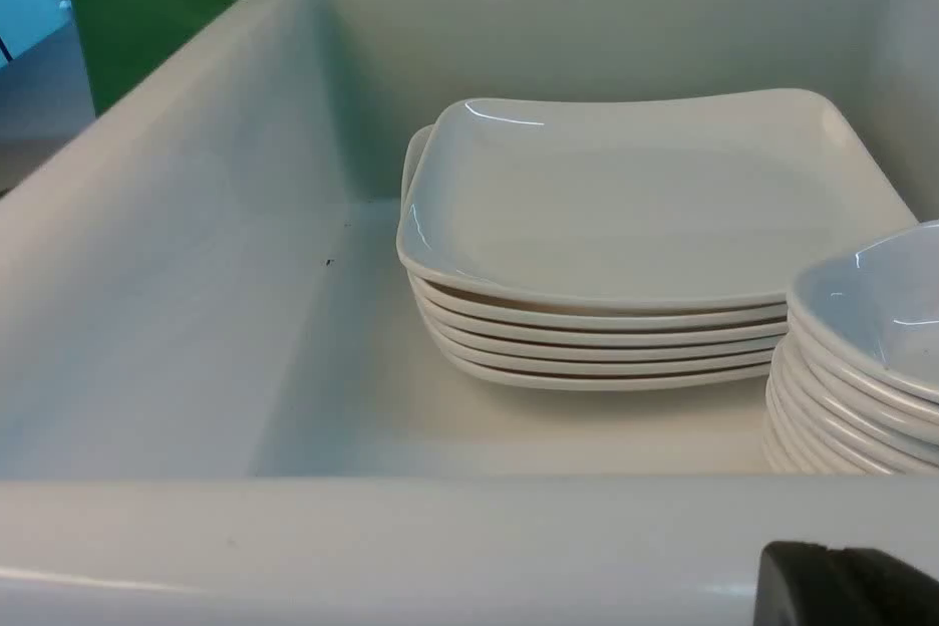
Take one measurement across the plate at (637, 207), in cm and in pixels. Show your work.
Actual size ≈ 23.9 cm
Edges: (403, 211), (897, 194)
Apparent size = √((897 - 403)² + (211 - 194)²) = 494 px
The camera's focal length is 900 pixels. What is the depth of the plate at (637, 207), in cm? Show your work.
Depth = focal length · actual size / apparent size = 900 · 23.9 / 494 = 43.5 cm
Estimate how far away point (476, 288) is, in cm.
37.8
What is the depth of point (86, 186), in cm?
28.7
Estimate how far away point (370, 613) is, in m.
0.135
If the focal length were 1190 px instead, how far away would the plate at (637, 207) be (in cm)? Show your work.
Depth = focal length · actual size / apparent size = 1190 · 23.9 / 494 = 57.6 cm
